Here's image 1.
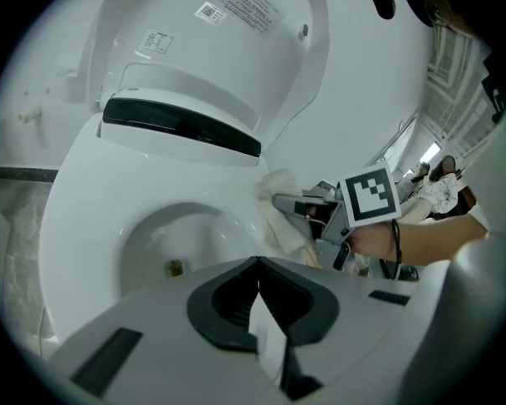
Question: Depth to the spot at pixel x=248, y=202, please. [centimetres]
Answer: 25.2 cm

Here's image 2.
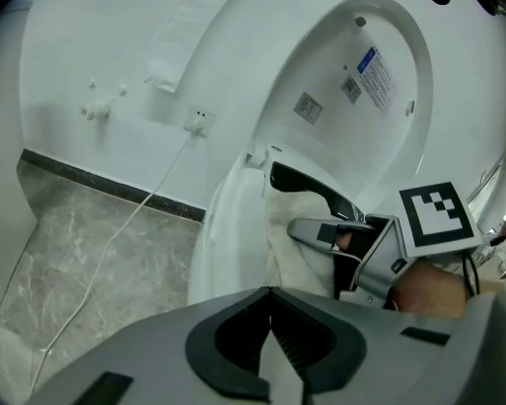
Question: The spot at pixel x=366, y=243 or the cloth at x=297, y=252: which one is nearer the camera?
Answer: The spot at pixel x=366, y=243

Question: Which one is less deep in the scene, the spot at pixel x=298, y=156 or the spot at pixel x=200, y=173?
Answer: The spot at pixel x=298, y=156

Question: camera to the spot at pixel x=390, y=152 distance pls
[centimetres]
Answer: 30.6 cm

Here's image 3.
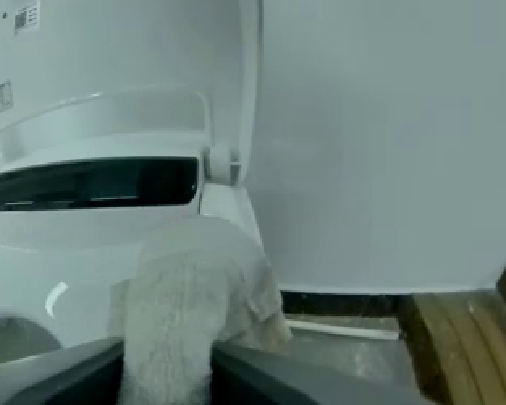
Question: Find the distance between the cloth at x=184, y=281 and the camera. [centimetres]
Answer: 8.8 cm

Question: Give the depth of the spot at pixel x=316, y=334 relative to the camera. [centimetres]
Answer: 61.6 cm

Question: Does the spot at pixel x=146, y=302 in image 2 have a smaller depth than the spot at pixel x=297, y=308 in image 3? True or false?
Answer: True

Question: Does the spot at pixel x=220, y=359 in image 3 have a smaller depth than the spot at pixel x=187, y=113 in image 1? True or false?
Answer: True

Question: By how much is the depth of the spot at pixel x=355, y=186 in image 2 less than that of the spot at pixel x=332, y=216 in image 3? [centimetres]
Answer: 19.1 cm

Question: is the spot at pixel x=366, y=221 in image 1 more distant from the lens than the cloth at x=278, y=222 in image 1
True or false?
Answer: False

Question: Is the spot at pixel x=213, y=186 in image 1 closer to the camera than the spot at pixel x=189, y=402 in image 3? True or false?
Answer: False

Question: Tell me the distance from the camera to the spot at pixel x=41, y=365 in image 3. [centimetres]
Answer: 4.5 cm

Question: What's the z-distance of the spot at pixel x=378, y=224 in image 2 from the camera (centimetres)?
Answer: 10.0 cm

